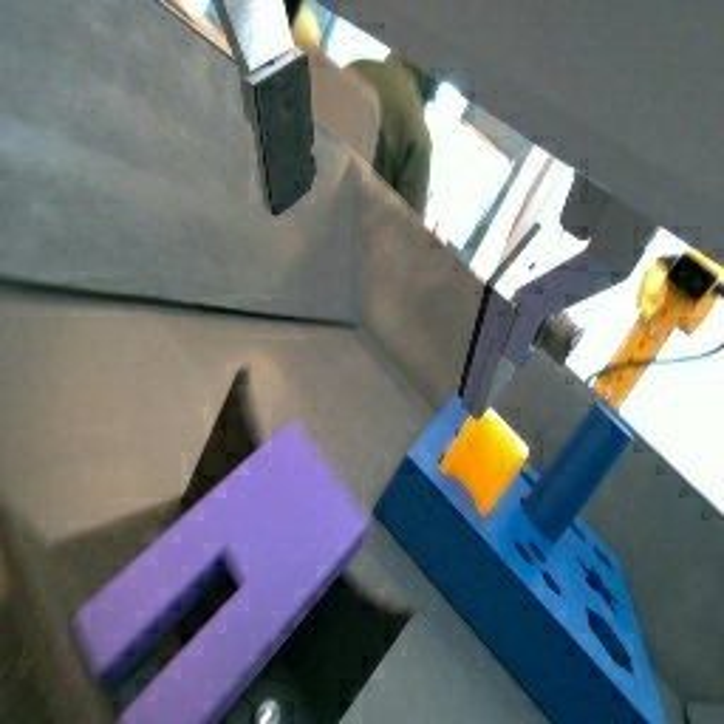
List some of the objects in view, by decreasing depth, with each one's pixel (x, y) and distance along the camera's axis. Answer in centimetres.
- blue cylinder: [600, 439]; 38.0 cm
- yellow block: [485, 456]; 35.9 cm
- blue shape sorter box: [558, 617]; 31.5 cm
- purple block: [281, 524]; 18.1 cm

